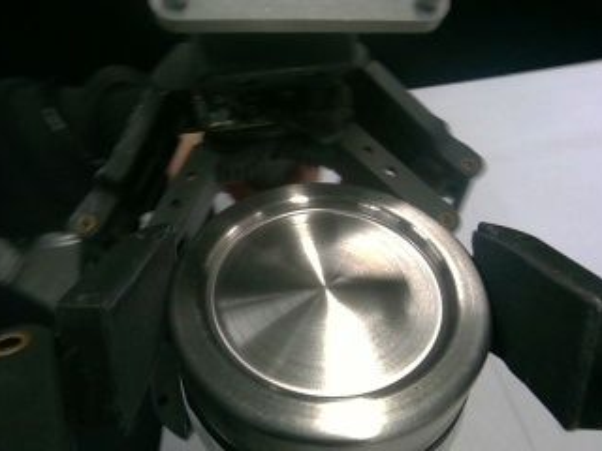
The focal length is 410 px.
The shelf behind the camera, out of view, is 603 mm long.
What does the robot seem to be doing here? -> Gripping a metal-topped container
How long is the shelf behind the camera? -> 603 mm
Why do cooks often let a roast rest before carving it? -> Resting helps the meat hold on to its juices when it is cut.
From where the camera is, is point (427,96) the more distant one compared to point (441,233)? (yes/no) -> yes
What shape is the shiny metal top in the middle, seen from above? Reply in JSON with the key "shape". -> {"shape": "round"}
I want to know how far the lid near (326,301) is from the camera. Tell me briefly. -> Approximately 8.4 cm.
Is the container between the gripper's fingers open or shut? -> The container looks shut.
